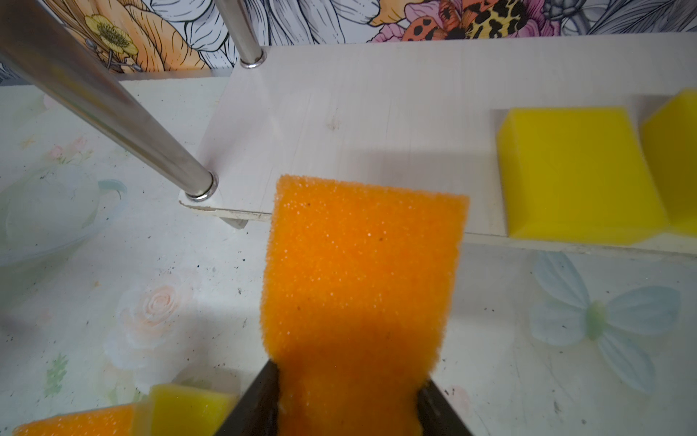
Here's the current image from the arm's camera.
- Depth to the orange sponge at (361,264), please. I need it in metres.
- ~0.082 m
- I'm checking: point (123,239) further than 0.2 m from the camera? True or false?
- True
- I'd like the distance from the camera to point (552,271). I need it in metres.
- ~0.221 m
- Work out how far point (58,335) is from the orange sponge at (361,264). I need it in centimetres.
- ~36.5 cm
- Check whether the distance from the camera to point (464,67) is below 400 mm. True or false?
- True
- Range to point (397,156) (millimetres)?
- ~208 mm
